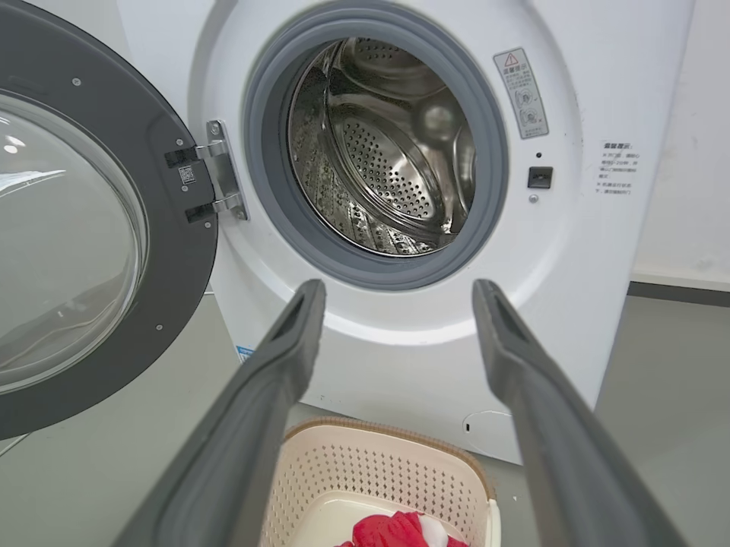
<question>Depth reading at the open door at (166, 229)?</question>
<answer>Around 49.1 cm.</answer>
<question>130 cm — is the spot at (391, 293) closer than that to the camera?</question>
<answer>Yes.</answer>
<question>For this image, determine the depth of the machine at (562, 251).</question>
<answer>Around 38.1 cm.</answer>
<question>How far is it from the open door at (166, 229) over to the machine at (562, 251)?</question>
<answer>Around 47.5 cm.</answer>
